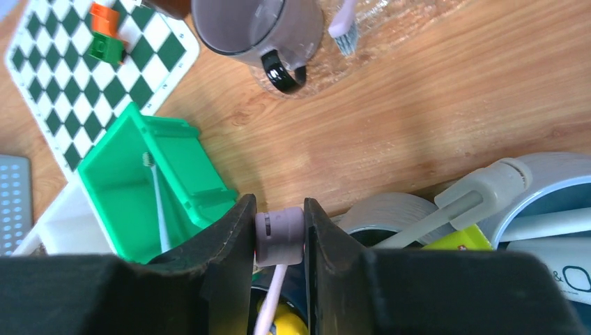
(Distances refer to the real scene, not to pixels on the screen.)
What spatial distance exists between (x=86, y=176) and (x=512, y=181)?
1.264 feet

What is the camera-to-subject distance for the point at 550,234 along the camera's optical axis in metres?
0.16

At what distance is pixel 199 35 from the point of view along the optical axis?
0.24 meters

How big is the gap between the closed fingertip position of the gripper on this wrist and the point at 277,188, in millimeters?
174

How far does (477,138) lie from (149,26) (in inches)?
15.70

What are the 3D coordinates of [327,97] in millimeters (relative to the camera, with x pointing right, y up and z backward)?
(35, 67, -293)

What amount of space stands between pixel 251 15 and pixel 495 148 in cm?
24.7

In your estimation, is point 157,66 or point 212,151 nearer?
point 212,151

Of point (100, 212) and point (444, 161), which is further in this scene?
point (100, 212)

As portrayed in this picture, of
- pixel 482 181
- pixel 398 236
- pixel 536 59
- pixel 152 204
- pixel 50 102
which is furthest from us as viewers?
pixel 50 102

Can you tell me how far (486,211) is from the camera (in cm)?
10.1

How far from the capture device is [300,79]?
255mm

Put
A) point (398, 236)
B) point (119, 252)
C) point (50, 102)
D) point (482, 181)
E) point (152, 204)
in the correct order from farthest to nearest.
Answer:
point (50, 102), point (152, 204), point (119, 252), point (398, 236), point (482, 181)

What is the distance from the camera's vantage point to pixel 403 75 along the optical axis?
0.26 m

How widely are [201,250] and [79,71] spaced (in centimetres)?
51.1

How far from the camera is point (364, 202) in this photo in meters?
0.23

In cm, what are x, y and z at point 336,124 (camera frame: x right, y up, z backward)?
(4.3, 4.0, -29.1)

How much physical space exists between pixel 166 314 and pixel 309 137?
0.866 ft

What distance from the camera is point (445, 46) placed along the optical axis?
24.7 cm

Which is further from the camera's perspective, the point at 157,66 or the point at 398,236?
the point at 157,66

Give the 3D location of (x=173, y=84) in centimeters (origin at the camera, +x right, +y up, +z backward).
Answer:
(-14.9, 10.3, -37.5)

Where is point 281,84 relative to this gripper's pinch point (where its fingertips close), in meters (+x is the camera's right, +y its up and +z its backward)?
(-0.003, 0.080, -0.079)

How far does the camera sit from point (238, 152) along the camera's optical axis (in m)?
0.34

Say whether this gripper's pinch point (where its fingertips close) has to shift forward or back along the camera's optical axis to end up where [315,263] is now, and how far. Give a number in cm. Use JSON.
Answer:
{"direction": "back", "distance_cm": 7.6}

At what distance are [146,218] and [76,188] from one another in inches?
3.59

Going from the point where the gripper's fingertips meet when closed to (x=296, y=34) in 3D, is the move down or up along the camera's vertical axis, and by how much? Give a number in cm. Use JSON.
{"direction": "up", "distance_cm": 12.2}

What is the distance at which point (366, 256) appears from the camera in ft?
0.12
